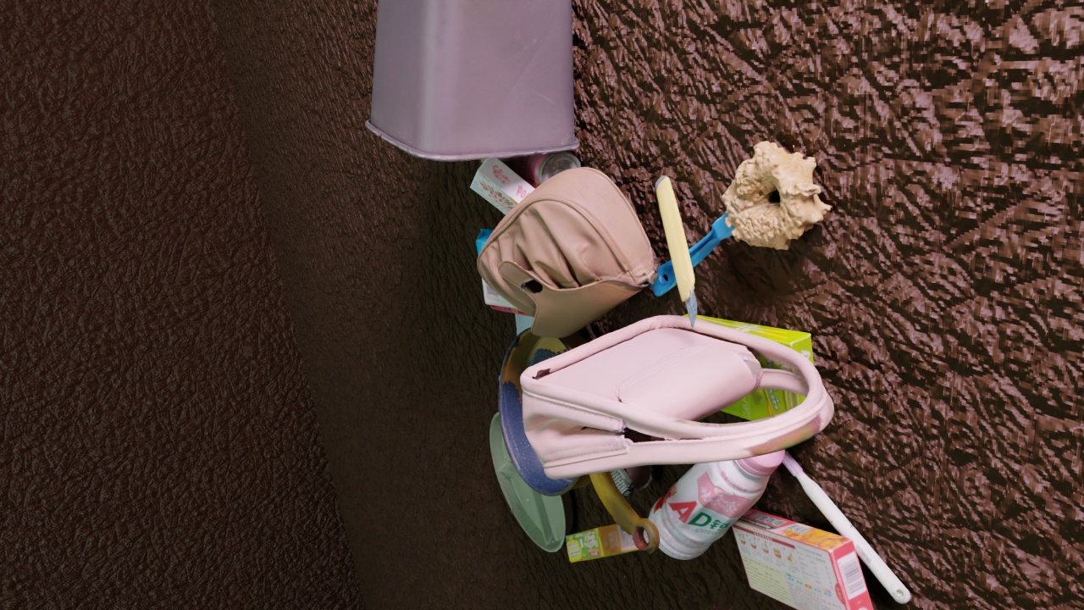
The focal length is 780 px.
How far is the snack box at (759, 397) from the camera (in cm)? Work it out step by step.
Opposite edges: (698, 316), (802, 401)
Actual size parallel to the image plane: about 12.3 cm
Apparent size = sqrt((802 - 698)^2 + (401 - 316)^2) = 134 px
Depth = focal length * actual size / apparent size = 780 * 12.3 / 134 = 71.6 cm
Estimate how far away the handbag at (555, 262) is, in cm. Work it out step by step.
Opposite edges: (501, 295), (633, 207)
Actual size parallel to the image plane: about 16.3 cm
Apparent size = sqrt((633 - 501)^2 + (295 - 207)^2) = 159 px
Depth = focal length * actual size / apparent size = 780 * 16.3 / 159 = 80.0 cm
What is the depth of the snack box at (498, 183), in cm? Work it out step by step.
Opposite edges: (478, 168), (520, 202)
Actual size parallel to the image plane: about 6.4 cm
Apparent size = sqrt((520 - 478)^2 + (202 - 168)^2) = 54 px
Depth = focal length * actual size / apparent size = 780 * 6.4 / 54 = 92.4 cm
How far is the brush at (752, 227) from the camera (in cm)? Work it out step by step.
Opposite edges: (778, 143), (658, 297)
Actual size parallel to the image plane: about 17.0 cm
Apparent size = sqrt((778 - 658)^2 + (297 - 143)^2) = 195 px
Depth = focal length * actual size / apparent size = 780 * 17.0 / 195 = 68.0 cm
